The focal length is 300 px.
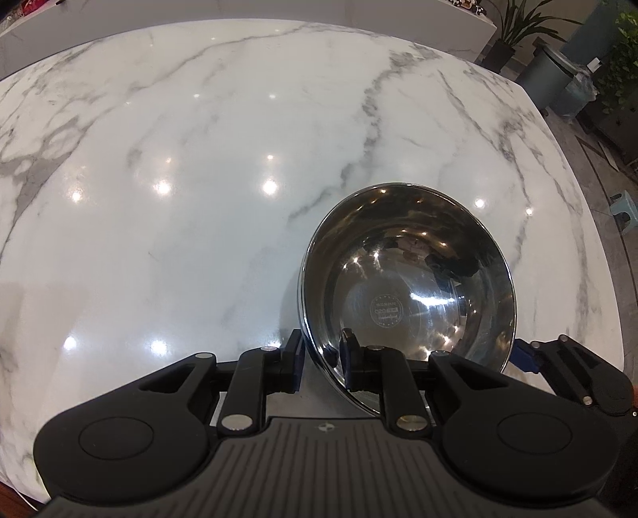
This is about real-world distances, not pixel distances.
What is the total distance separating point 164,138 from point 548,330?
15.35 inches

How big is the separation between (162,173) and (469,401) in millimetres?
230

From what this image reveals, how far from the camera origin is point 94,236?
167mm

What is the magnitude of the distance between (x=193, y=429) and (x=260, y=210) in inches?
6.47

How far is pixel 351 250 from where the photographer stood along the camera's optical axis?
7.21 inches

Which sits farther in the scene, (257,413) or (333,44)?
(333,44)

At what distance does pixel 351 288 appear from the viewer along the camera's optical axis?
0.182 meters

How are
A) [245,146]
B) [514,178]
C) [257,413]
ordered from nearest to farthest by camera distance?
[257,413], [245,146], [514,178]

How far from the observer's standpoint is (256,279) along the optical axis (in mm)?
185

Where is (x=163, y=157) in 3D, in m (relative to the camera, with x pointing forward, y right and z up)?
(0.198, -0.126, 0.085)

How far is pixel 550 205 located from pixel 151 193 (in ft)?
1.387

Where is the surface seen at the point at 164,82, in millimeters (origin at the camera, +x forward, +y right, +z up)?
(225, -160, 185)

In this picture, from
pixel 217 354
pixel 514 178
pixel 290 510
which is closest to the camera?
pixel 290 510

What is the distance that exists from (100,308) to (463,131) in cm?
37.7

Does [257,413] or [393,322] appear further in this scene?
[393,322]

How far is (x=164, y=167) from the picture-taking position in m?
0.196

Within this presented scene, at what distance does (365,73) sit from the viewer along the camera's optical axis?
283 millimetres

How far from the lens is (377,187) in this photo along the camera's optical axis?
0.550 feet

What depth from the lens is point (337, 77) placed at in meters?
0.270

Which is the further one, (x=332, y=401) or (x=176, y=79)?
(x=176, y=79)

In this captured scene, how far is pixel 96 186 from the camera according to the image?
7.00 inches

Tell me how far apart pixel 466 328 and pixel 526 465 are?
0.154 metres

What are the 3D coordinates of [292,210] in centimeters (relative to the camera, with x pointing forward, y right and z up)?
(20.6, -2.2, 3.9)
